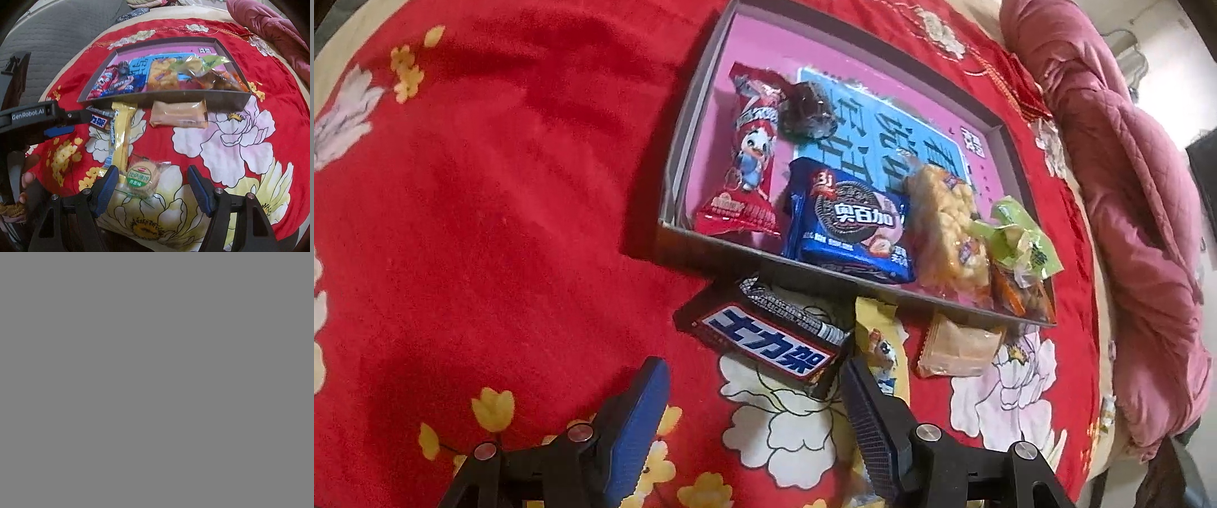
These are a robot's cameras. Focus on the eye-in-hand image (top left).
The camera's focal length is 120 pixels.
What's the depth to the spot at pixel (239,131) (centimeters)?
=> The camera is 12.8 centimeters from the spot at pixel (239,131).
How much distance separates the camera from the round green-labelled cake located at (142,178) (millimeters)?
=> 115 millimeters or so.
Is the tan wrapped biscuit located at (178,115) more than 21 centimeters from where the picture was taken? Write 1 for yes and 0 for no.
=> 0
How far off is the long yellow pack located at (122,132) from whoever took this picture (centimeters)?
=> Maybe 14.5 centimeters.
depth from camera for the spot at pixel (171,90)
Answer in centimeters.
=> Roughly 14.4 centimeters from the viewpoint.
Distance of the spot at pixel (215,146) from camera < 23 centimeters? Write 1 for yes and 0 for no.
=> 1
